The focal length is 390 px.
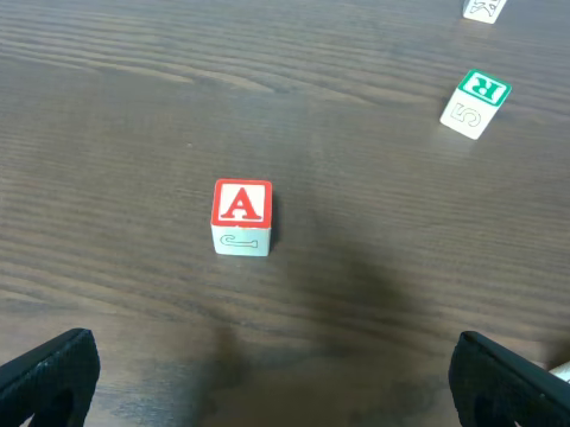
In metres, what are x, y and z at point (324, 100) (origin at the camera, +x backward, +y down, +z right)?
(-0.291, -0.085, 0.030)

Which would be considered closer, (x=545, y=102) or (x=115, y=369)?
(x=115, y=369)

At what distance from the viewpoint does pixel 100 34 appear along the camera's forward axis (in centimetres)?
31.8

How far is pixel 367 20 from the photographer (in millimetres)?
354

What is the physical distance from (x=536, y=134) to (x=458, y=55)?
0.321 feet

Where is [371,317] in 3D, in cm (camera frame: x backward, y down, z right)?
(-20.2, 5.4, 4.5)

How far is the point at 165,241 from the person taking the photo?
0.712 ft

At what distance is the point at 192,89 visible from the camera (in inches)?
11.34

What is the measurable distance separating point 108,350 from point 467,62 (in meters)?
0.34

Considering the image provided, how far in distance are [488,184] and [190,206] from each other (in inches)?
7.60

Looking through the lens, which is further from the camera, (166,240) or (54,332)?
(166,240)

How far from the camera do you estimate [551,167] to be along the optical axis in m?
0.27

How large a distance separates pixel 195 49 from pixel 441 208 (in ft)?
0.75

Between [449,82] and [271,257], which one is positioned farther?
[449,82]

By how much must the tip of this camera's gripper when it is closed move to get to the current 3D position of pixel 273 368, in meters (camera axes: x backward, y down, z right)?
(-0.090, 0.041, -0.001)

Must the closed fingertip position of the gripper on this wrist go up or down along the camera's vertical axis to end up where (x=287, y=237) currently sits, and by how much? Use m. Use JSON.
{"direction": "up", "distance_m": 0.020}

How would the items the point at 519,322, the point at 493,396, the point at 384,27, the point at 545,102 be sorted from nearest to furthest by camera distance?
1. the point at 493,396
2. the point at 519,322
3. the point at 545,102
4. the point at 384,27

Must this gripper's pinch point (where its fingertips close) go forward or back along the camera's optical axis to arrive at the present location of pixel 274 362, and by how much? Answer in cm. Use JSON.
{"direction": "forward", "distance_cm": 9.1}

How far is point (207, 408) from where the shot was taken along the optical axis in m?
0.17

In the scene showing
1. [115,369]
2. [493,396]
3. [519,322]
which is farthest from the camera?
[519,322]

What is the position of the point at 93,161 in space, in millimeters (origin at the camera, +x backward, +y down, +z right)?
(-244, -33, -124)

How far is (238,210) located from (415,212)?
114 millimetres

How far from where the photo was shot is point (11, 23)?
0.32m

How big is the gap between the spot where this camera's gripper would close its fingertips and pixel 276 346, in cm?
10.1

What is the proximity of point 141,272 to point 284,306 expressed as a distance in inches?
3.11

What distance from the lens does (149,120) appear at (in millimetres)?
267

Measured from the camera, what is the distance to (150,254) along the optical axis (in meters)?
0.21
